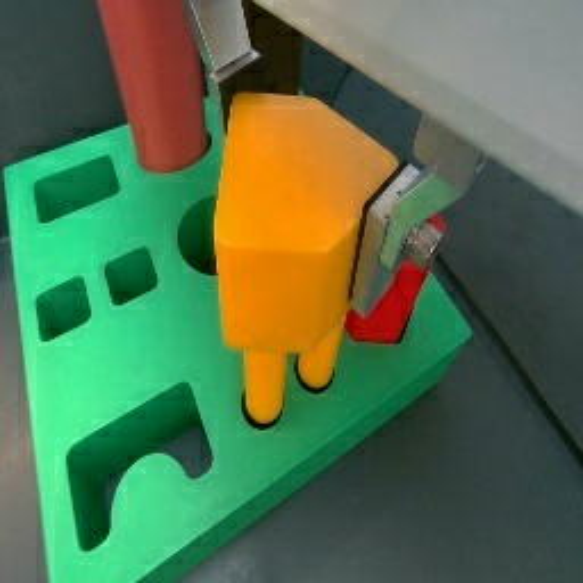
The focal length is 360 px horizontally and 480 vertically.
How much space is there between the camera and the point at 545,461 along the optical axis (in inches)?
9.03

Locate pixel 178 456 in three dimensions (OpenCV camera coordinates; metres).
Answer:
(-0.064, 0.075, 0.215)

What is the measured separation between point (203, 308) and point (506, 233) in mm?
225

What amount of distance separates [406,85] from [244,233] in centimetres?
5.2

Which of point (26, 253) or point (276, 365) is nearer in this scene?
point (276, 365)

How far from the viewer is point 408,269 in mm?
163

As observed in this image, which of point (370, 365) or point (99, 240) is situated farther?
point (99, 240)

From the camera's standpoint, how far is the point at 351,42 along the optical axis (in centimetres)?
7.9

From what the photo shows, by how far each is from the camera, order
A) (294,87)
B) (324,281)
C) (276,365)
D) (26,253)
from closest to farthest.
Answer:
(324,281)
(276,365)
(26,253)
(294,87)

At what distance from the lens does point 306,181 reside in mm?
119

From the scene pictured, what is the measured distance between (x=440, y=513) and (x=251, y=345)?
15.9 centimetres

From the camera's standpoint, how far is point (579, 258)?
23.6 cm

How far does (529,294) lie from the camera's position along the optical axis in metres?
0.25

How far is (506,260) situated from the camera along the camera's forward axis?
263mm

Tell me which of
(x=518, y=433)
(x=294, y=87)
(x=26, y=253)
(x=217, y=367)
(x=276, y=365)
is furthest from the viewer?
(x=294, y=87)

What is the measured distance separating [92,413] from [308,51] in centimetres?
29.5

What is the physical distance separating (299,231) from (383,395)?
11.1 centimetres

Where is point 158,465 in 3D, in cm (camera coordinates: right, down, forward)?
(-6.0, 6.2, 16.7)

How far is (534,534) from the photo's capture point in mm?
210

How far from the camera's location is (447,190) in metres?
0.10

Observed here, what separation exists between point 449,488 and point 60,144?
33.9 cm

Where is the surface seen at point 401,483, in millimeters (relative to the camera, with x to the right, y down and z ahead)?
(72, 89, 218)
